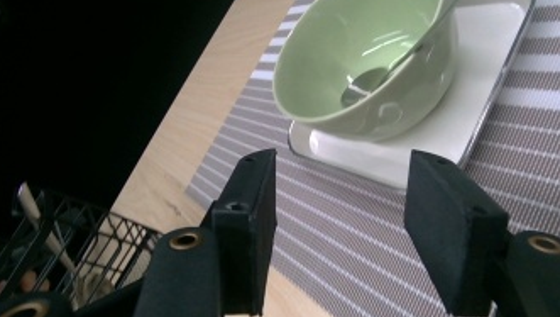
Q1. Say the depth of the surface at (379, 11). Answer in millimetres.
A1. 250 mm, roughly.

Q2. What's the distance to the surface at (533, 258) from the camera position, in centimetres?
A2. It's 5.9 cm away.

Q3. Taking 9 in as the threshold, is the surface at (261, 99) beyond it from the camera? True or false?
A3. True

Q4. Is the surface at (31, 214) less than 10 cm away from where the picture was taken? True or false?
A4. False

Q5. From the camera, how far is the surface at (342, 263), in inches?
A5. 9.1 in from the camera.

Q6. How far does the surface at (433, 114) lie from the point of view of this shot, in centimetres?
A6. Around 22.6 cm.

